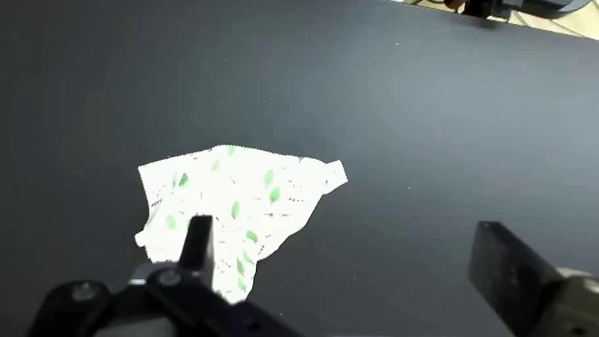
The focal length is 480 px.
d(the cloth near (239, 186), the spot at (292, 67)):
14.2 centimetres
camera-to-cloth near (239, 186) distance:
52.0 centimetres
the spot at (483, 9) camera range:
55.8 centimetres
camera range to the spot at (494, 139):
52.9 centimetres
